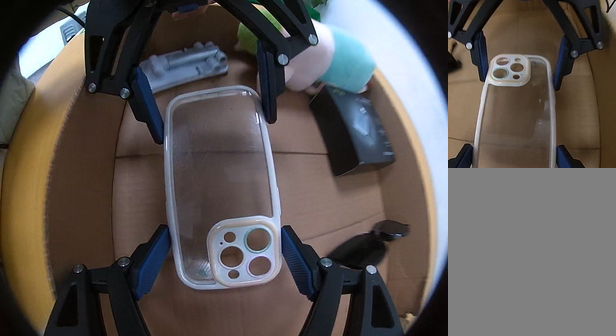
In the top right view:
> What's the distance from my viewpoint to the open brown cardboard box at column 591, row 112? [cm]
15.0 cm
> Between the surface at column 526, row 26 and the surface at column 542, row 167, which is further from where the shot was taken?
The surface at column 526, row 26
> At what distance from the camera does the surface at column 572, row 146 appear? [cm]
13.4 cm
> what depth is the surface at column 581, row 143 at
[cm]
13.5 cm
> From where this photo was taken, how far away is the surface at column 600, row 112? [cm]
14.7 cm
> From where this photo was taken, how far away is the surface at column 562, row 126? [cm]
14.6 cm
> Find the distance between the surface at column 579, row 117 and the camera. [cm]
15.0 cm
